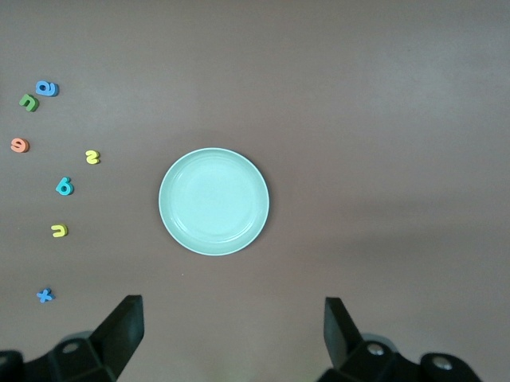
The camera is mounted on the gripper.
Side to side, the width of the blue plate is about 0.199 m.
